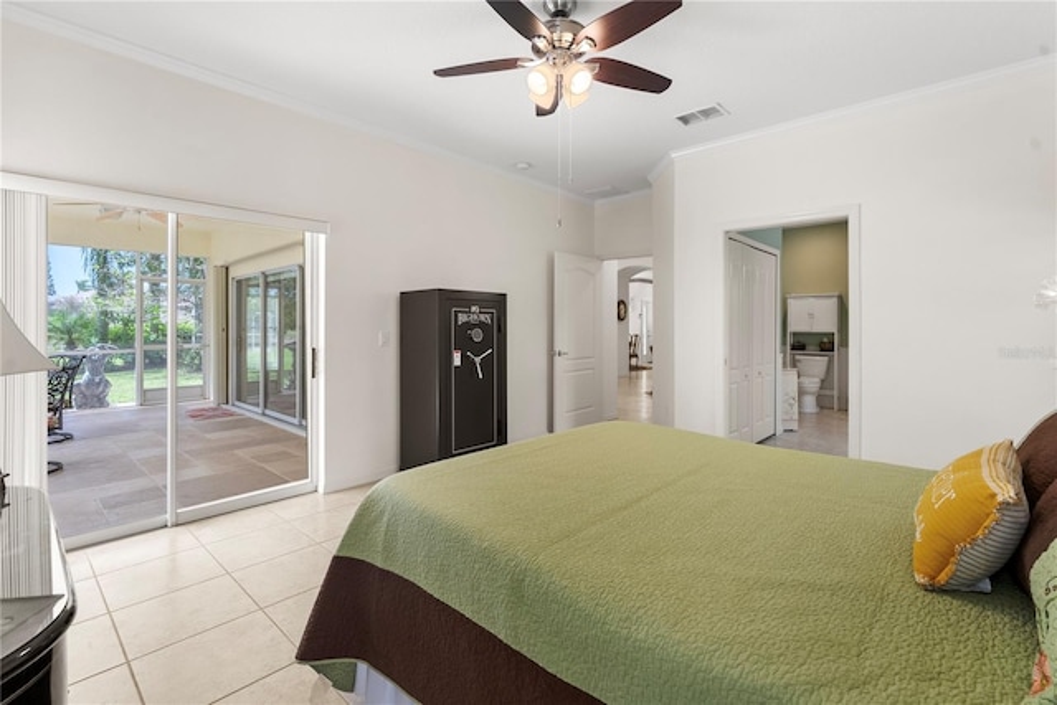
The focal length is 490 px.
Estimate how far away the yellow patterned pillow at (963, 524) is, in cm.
97.2
